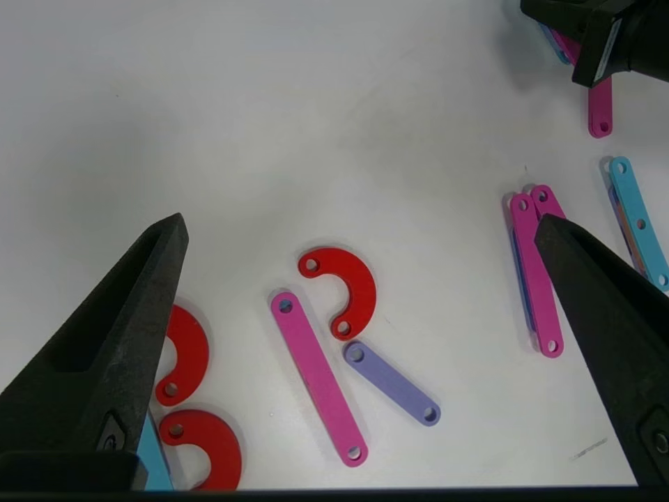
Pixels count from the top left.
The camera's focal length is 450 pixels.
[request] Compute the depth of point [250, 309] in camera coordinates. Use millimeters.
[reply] It's about 315 millimeters away.
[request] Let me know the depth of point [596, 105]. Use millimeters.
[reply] Roughly 382 millimeters.
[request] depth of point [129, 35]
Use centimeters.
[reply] About 31.5 centimeters from the camera.
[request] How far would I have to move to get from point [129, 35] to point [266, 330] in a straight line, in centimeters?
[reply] roughly 23.1 centimeters
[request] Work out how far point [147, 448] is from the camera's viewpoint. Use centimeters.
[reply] About 28.4 centimeters.
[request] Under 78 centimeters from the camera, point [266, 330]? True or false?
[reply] true
